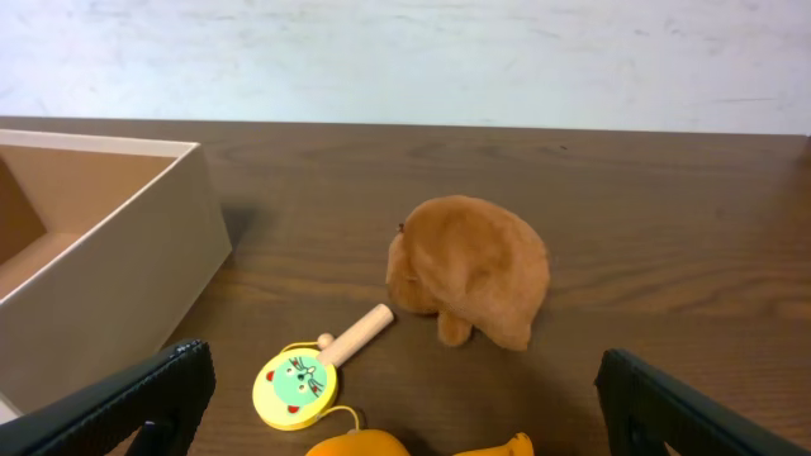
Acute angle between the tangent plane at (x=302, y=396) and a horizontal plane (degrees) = 6
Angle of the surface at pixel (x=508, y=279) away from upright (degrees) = 29
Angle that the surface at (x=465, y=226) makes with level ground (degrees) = 31
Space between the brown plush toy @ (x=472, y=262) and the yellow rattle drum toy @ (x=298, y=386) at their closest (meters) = 0.008
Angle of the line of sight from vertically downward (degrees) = 54
